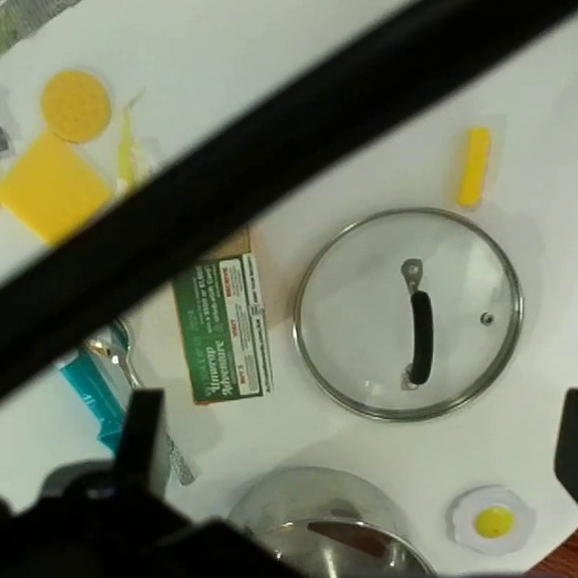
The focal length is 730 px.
Considering only the image's vertical axis, the way the round yellow disc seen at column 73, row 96 lies from the black handle is up.
Taking the black handle as reference, the round yellow disc appears on the left side in the photo.
